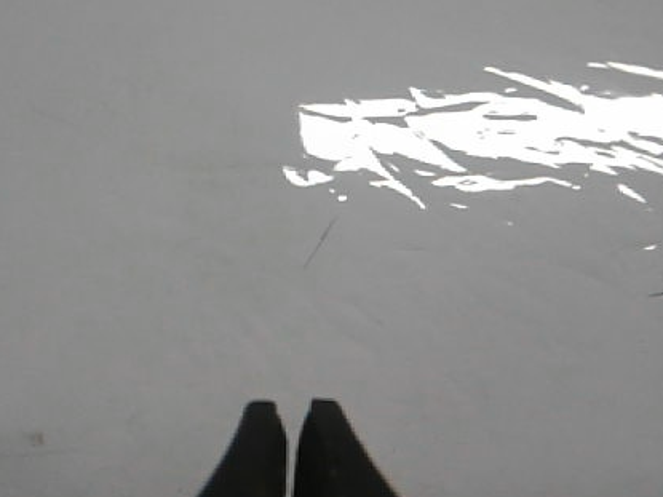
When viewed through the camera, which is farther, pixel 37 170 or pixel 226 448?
pixel 37 170

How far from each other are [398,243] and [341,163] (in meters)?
0.028

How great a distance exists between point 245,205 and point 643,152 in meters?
0.113

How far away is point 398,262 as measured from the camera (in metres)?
0.210

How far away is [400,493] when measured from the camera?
0.619 feet

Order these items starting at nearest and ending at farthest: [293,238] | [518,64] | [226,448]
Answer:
[226,448] < [293,238] < [518,64]

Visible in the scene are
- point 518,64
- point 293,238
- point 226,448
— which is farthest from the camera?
point 518,64

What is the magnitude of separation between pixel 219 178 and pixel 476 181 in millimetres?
71

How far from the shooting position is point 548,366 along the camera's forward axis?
20.2 centimetres

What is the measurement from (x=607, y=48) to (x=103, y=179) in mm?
152

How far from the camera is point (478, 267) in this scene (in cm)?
21.1

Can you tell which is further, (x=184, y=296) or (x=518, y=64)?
(x=518, y=64)

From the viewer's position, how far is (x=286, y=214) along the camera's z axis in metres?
0.213

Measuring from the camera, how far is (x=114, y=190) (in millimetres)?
212

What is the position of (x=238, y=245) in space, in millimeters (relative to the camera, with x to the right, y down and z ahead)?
(-25, -1, 209)

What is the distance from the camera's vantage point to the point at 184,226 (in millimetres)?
210

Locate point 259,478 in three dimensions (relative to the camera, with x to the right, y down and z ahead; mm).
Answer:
(-8, 26, 89)

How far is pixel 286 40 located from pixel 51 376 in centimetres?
11.6

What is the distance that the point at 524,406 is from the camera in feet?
0.649

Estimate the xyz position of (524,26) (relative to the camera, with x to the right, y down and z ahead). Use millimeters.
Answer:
(58, -67, 239)

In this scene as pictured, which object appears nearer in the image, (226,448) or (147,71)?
(226,448)

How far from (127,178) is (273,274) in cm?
4.9

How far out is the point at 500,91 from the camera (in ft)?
0.760
